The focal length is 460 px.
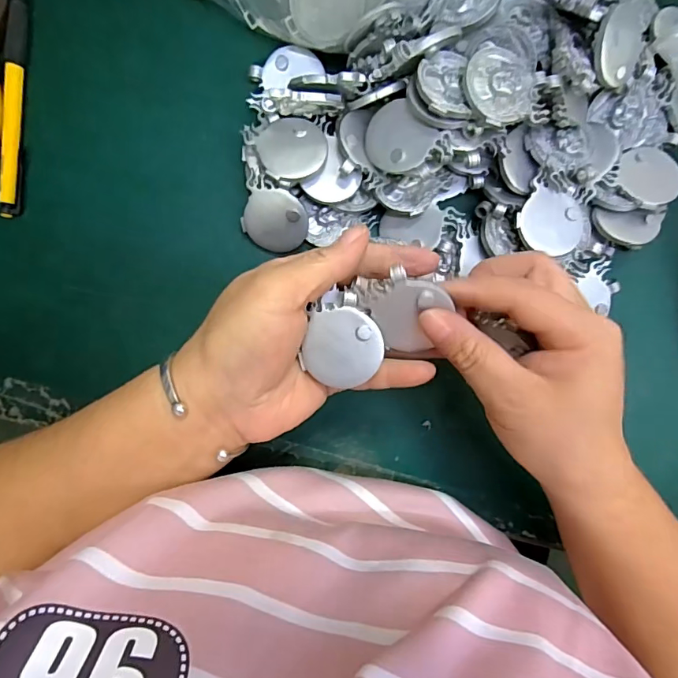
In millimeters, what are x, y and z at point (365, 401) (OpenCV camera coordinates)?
(17, 41, 303)

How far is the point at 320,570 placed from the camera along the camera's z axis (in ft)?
0.647

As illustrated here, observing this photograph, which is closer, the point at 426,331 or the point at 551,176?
the point at 426,331

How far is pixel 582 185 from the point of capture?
27.6 cm

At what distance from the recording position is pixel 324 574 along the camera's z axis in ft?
0.645

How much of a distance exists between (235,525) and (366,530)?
0.214 ft

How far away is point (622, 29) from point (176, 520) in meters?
0.328

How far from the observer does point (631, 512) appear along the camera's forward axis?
208mm

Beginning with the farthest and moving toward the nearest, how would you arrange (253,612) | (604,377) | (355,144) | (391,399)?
1. (391,399)
2. (355,144)
3. (604,377)
4. (253,612)

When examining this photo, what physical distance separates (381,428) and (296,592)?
0.134m

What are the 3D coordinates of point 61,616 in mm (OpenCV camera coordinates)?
(-90, 89, 149)

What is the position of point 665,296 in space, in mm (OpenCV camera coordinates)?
(221, -29, 313)

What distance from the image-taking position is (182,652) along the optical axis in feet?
0.489

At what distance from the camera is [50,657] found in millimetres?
140

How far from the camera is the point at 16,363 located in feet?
0.942

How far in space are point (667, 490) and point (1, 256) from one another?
46.1 cm

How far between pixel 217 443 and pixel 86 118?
0.724ft

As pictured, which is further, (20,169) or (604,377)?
(20,169)

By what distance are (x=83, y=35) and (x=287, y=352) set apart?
245 mm

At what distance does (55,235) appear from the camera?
0.285 m

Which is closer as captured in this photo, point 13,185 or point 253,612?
point 253,612

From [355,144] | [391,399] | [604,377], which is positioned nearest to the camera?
[604,377]

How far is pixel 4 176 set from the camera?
0.277m
